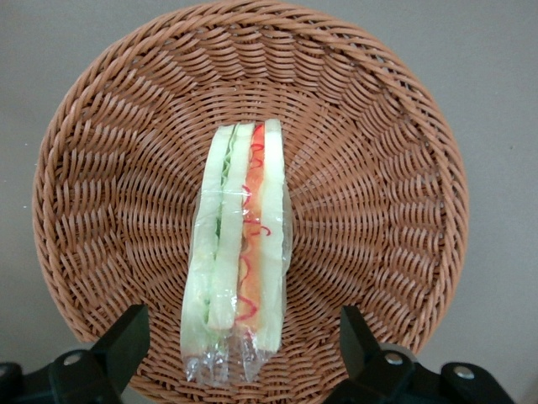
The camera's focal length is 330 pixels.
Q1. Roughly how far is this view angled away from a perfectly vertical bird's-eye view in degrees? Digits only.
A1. 10

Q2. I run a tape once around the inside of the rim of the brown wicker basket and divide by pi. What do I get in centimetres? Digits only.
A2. 26.5

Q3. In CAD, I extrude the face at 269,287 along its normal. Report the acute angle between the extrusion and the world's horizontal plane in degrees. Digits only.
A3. 51

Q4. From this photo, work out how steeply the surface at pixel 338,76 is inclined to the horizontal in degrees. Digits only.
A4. 64

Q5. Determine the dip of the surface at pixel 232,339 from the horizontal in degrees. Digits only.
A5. 14

